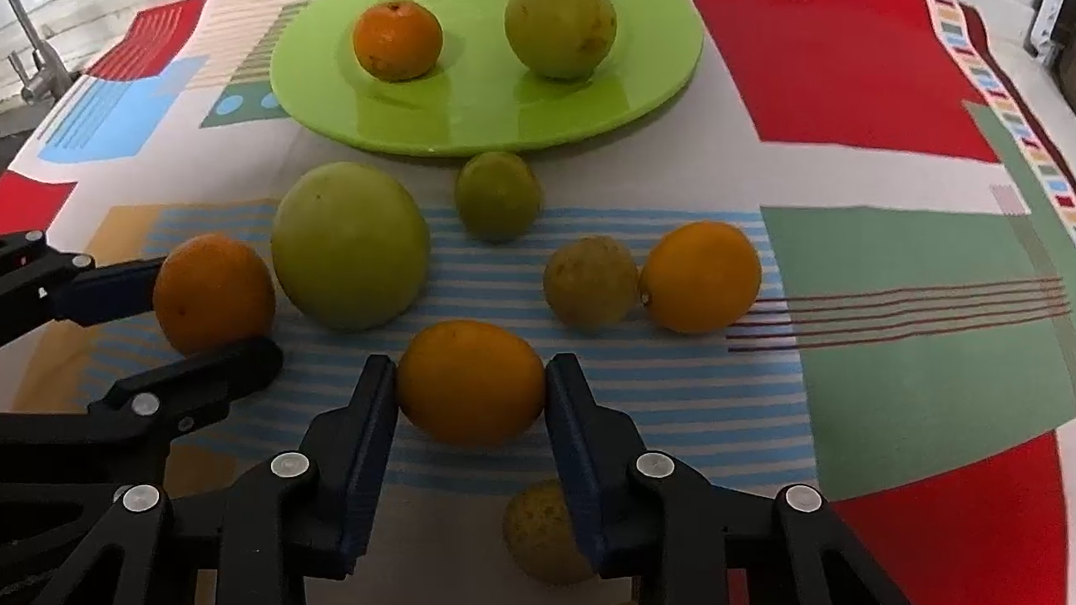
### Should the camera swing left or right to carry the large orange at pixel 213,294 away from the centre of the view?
right

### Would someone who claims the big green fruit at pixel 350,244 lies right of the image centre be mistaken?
yes

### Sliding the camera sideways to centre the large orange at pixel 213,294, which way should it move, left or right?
left

